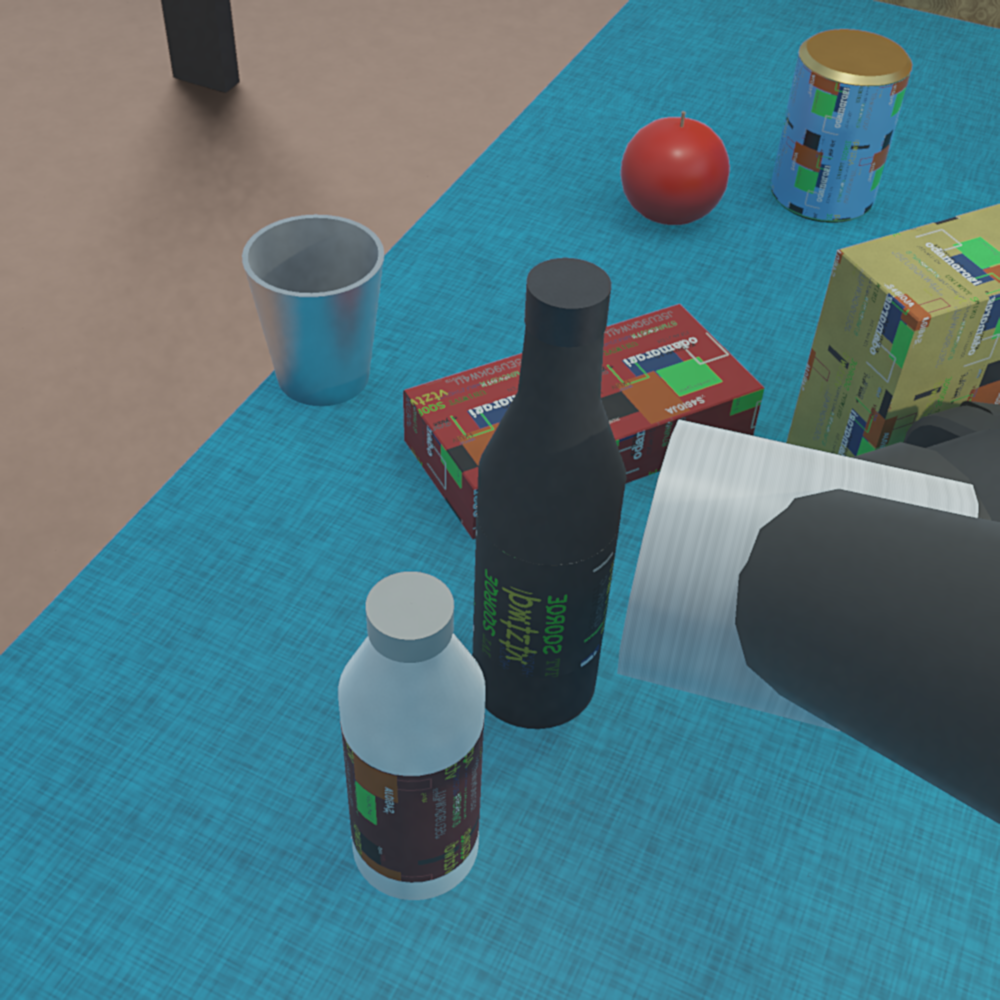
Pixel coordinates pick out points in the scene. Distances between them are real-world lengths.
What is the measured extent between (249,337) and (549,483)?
5.964 feet

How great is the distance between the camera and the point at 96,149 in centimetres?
263.6

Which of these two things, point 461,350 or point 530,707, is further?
point 461,350

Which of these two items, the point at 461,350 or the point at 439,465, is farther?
the point at 461,350

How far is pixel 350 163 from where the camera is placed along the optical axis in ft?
8.636

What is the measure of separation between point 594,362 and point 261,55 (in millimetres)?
2726

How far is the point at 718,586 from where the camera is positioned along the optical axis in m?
0.446

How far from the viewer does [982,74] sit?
3.483ft

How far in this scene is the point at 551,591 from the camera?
20.61 inches

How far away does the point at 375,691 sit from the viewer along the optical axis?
44.9cm

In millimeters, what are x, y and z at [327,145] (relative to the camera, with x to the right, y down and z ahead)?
(-361, -741, 2678)

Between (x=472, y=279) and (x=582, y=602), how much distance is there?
0.360m

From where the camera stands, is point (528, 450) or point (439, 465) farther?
point (439, 465)

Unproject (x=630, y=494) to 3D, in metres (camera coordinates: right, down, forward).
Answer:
(0.072, -0.003, 0.704)

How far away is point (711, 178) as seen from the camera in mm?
847

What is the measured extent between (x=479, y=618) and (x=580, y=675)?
2.12 inches

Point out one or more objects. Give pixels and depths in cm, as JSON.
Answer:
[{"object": "bottle", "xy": [412, 741], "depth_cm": 45.2}]

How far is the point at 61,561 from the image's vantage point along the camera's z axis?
6.081 ft
